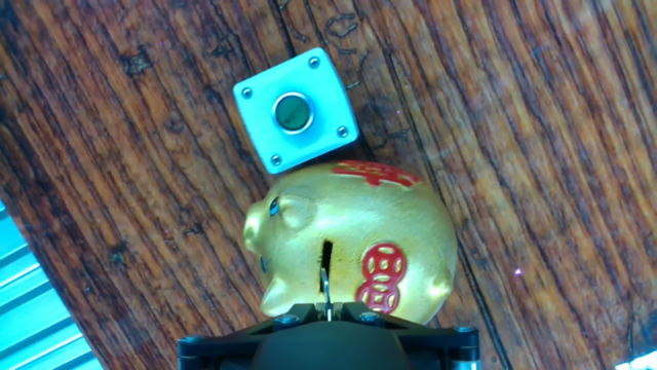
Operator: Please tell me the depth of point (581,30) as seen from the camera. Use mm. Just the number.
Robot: 377
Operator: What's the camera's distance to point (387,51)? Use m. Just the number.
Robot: 0.392
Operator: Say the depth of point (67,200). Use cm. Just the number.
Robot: 43.7
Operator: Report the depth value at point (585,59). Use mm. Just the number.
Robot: 381
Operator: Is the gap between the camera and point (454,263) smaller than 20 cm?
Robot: no
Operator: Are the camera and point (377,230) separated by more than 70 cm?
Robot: no
